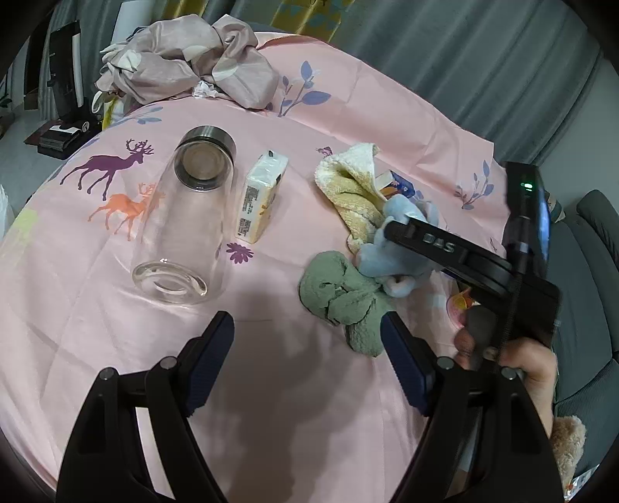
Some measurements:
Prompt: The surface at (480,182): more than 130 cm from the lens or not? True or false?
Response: false

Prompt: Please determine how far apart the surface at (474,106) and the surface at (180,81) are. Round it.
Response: The real-world distance between the surface at (474,106) and the surface at (180,81) is approximately 121 cm.

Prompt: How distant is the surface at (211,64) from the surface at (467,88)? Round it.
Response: The Euclidean distance from the surface at (467,88) to the surface at (211,64) measures 107 cm.

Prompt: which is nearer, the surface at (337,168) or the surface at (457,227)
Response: Between the surface at (337,168) and the surface at (457,227), the one more in the foreground is the surface at (337,168).

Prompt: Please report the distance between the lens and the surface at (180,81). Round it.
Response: Measured from the camera, the surface at (180,81) is 29 cm away.

